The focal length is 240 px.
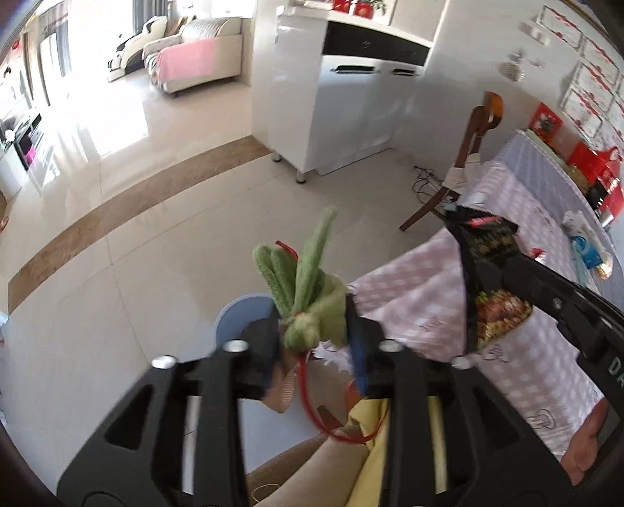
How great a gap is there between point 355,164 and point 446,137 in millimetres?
653

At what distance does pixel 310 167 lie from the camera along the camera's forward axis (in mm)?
1191

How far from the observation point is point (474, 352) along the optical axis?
0.299ft

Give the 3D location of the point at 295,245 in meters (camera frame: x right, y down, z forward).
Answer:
(-0.076, 0.021, 1.023)

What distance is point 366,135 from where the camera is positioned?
1.299 m

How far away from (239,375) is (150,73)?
339.4 cm

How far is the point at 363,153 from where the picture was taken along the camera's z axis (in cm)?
143.4

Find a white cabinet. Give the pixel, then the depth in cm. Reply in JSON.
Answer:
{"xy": [351, 109], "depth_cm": 102.7}

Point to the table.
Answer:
[520, 383]

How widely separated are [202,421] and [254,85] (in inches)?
58.51

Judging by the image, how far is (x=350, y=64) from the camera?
0.793 meters

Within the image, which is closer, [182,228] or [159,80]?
[182,228]

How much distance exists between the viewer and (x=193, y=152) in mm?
1307

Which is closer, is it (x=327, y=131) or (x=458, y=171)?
(x=458, y=171)

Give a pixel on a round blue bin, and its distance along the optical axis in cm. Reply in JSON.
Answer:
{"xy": [242, 315], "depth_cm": 63.4}

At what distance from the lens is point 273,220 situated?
1079mm

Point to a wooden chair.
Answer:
(468,156)

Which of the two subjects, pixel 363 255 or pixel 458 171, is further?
pixel 363 255

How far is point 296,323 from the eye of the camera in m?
0.087

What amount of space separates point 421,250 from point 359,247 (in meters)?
0.837

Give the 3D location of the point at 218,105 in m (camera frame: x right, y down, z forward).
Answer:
(-0.828, -1.183, 1.744)
